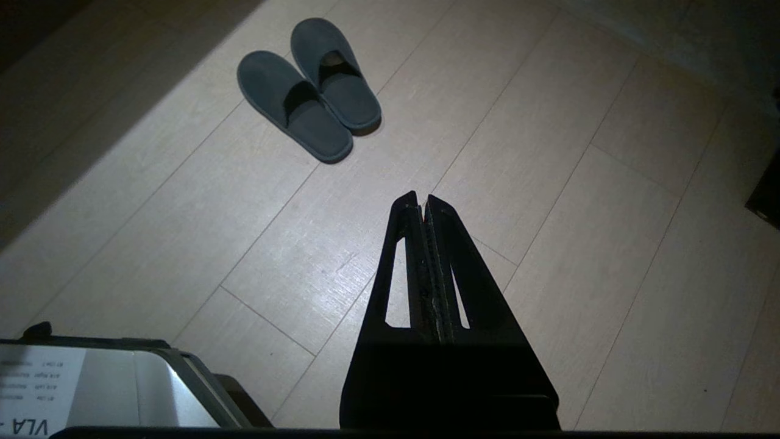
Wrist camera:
**Question:** From this photo, how wide is the grey slipper seen at <280, 93> (millimetres)?
**Answer:** 98

**Question:** Tell me how long the grey slipper seen at <280, 93> is, end to end. Give it in millimetres.
**Answer:** 277

**Question:** Distance of the grey slipper seen at <280, 93> from the lens (millimetres)?
**Answer:** 689

